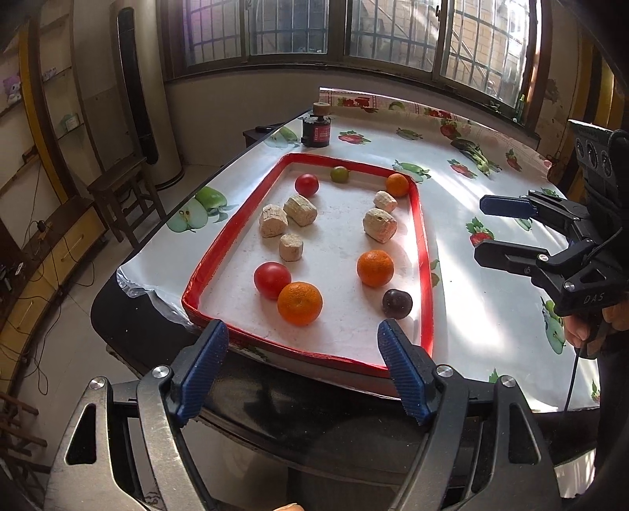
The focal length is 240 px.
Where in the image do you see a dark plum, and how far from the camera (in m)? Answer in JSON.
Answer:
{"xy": [397, 304], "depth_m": 0.194}

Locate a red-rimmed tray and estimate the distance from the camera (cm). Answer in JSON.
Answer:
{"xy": [417, 220], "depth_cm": 27.8}

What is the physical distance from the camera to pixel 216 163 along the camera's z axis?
1917 mm

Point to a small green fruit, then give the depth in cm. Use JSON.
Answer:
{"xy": [339, 174], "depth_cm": 34.9}

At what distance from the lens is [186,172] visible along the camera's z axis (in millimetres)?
1905

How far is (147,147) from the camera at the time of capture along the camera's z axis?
1.456 metres

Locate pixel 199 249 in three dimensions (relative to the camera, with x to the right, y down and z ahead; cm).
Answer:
(-11.7, -1.0, 25.9)

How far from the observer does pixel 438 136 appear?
581 mm

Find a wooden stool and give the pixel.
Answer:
(122, 189)

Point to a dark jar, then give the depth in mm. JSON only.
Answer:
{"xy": [317, 131], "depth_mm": 433}

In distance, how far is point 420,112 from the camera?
1.740 feet

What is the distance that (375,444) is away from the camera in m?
0.134

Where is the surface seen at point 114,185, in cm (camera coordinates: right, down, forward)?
(-107.3, -41.6, 103.3)

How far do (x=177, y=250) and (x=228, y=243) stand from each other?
69 millimetres

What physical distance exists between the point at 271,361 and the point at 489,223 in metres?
0.396

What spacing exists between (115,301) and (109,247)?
5.103 ft

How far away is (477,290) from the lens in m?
0.232

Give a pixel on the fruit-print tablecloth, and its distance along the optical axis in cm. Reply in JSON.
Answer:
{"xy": [488, 315], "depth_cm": 21.0}

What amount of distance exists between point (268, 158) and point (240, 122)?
1478mm

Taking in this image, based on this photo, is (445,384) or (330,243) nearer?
(445,384)

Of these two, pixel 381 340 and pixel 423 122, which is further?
pixel 423 122

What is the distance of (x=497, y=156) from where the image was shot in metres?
0.542

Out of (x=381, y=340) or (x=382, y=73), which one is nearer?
(x=381, y=340)
